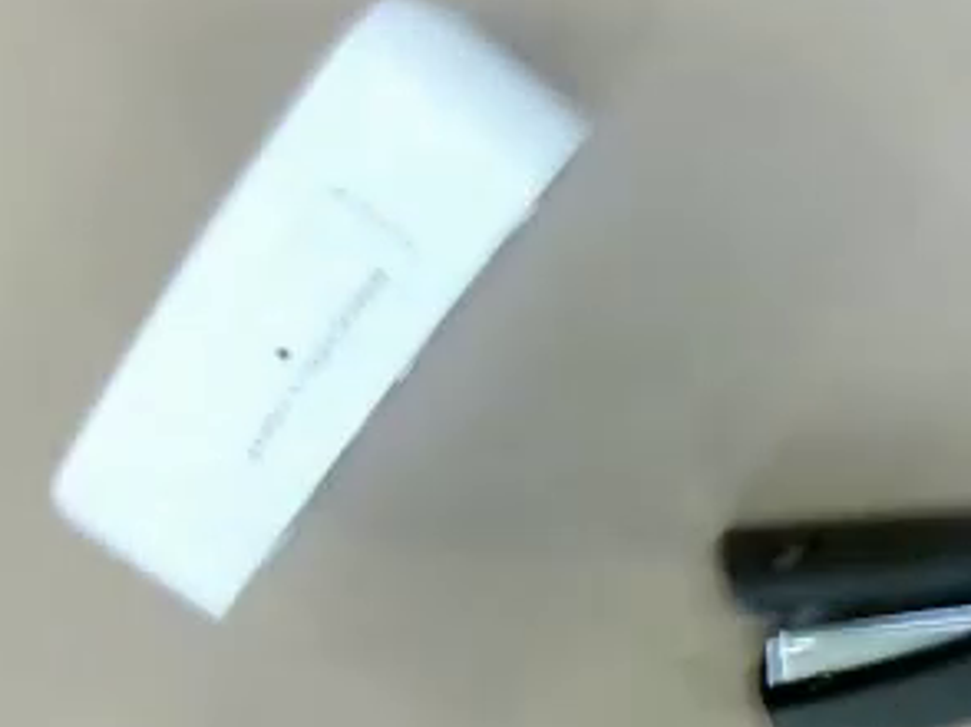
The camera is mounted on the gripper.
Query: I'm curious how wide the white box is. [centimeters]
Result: Close to 5 centimeters.
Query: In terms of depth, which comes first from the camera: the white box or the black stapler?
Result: Looks like the white box.
